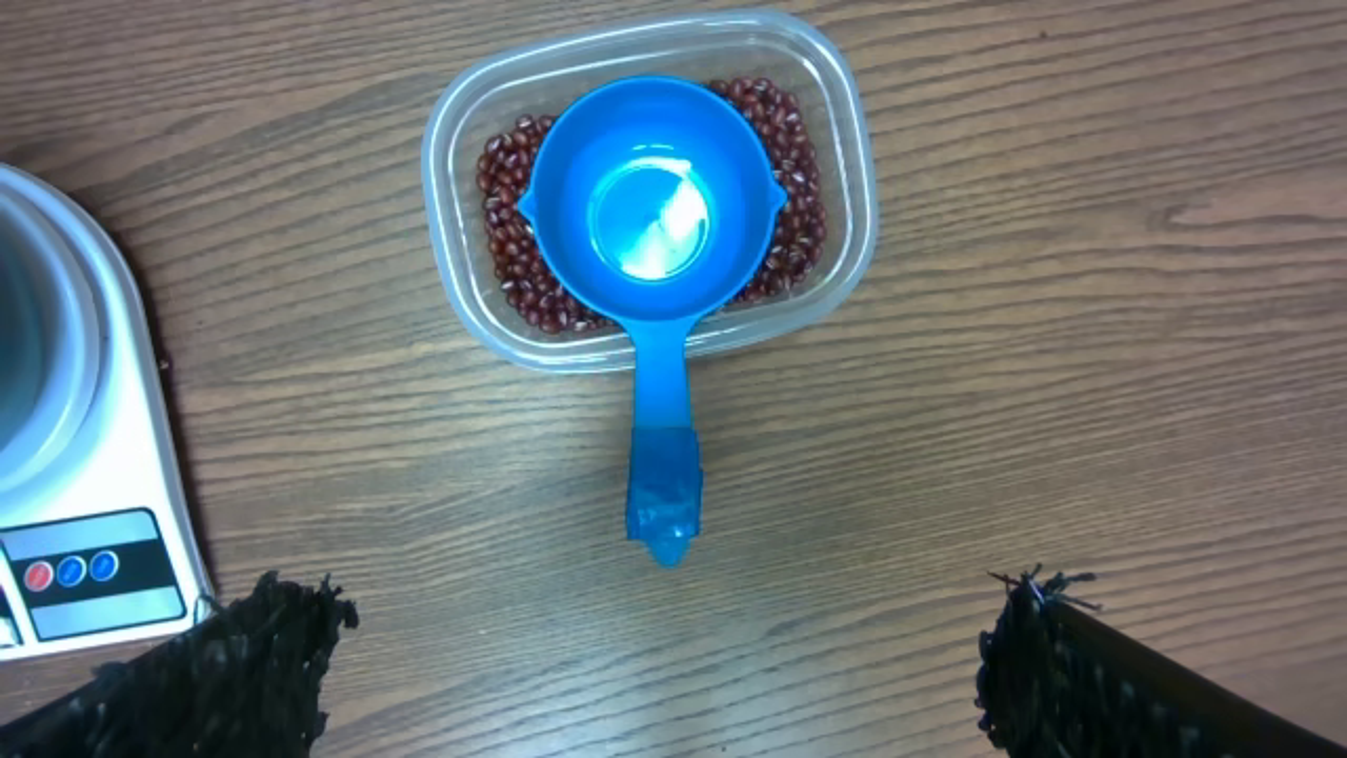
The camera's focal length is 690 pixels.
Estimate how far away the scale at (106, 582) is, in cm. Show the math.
Actual size ≈ 18.4 cm
Edges: (105, 232), (105, 643)
Size in the image = 643 − 232 = 411 px
Depth = focal length × actual size / size in the image = 690 × 18.4 / 411 = 30.9 cm
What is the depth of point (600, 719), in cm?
33.2
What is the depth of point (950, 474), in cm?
32.7
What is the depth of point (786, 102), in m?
0.268
